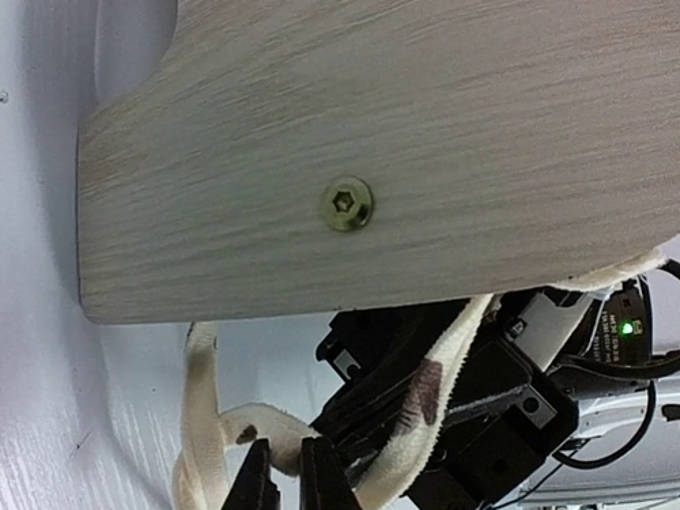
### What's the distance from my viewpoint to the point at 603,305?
From where the picture was taken, the point at 603,305 is about 20.7 centimeters away.

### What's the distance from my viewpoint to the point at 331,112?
From where the picture was taken, the point at 331,112 is about 10.4 centimeters away.

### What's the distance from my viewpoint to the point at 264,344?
From where the picture was taken, the point at 264,344 is about 22.6 centimeters away.

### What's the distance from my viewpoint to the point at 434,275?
From where the picture was taken, the point at 434,275 is about 9.4 centimeters away.

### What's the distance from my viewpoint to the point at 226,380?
From where the picture was taken, the point at 226,380 is about 19.8 centimeters away.

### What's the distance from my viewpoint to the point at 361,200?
From where the picture was taken, the point at 361,200 is about 9.9 centimeters away.

